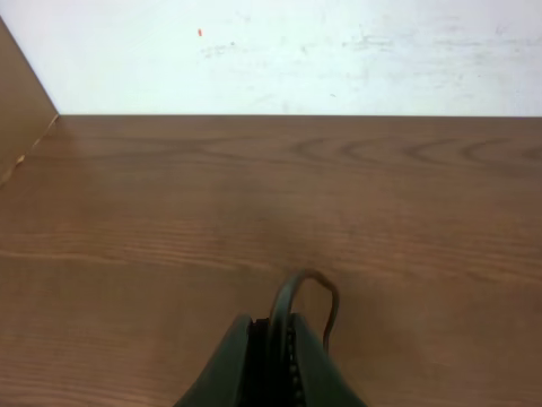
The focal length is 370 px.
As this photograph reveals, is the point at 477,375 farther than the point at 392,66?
No

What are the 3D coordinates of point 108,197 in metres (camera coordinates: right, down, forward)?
(-0.272, -0.010, 0.615)

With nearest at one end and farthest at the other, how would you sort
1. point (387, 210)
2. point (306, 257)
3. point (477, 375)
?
1. point (477, 375)
2. point (306, 257)
3. point (387, 210)

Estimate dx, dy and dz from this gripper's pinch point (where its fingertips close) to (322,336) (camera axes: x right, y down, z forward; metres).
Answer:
(0.063, 0.125, 0.344)

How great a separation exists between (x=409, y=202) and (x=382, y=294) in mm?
165

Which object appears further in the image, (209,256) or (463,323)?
(209,256)

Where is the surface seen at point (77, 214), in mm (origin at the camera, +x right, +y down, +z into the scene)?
(-315, 17, 595)

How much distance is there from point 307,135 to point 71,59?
1.526ft

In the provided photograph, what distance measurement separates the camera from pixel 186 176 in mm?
633

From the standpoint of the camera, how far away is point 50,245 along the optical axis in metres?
0.555

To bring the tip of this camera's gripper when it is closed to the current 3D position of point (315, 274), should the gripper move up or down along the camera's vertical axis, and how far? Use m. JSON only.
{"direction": "down", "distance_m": 0.060}

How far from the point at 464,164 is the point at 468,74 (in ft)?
0.523

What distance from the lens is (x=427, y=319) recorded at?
443 millimetres

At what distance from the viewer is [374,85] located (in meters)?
0.660

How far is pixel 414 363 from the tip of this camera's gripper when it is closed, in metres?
0.385

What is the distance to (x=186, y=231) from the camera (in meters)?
0.557

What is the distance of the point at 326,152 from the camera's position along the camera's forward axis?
0.649 metres

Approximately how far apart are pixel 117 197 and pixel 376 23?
0.507m

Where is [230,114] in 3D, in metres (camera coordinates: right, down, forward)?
(-0.081, -0.178, 0.739)

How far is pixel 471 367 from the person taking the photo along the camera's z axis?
1.325 feet

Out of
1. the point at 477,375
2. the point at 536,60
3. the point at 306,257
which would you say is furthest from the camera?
the point at 536,60

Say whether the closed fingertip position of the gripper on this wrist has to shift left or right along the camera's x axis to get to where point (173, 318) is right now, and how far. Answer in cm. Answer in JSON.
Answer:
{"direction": "left", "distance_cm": 12.3}

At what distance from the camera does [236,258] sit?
0.519 m

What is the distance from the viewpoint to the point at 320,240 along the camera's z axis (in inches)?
20.83

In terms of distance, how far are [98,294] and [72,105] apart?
1.518 ft

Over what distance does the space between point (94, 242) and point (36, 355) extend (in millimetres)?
168
